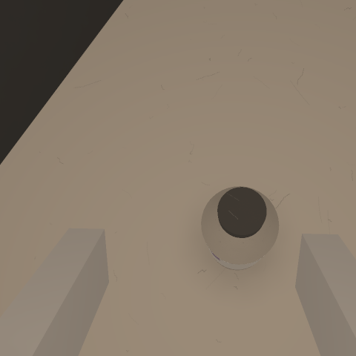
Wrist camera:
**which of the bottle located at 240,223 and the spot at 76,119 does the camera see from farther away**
the spot at 76,119

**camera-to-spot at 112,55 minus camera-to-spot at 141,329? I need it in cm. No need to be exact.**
10 cm

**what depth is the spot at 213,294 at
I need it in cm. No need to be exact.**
35 cm

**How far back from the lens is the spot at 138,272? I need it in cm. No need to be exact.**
36 cm

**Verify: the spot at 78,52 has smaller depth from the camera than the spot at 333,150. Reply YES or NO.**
NO

